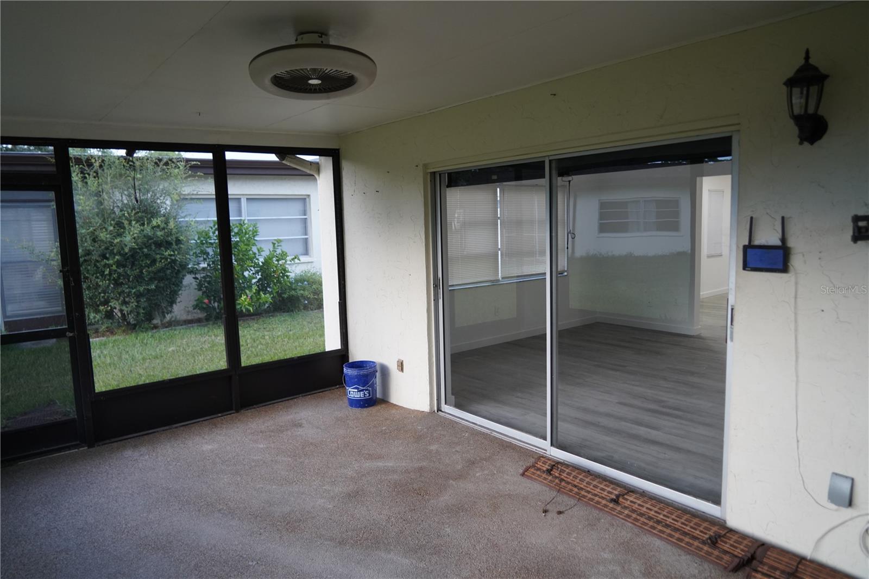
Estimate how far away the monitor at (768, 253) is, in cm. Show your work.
Edges: (782, 216), (782, 273)
Actual size ≈ 27.0 cm
Size in pixels = 273 - 216 = 57 px
Focal length ≈ 580 px
Distance from the camera = focal length * actual size / size in pixels = 580 * 27.0 / 57 = 274.7 cm
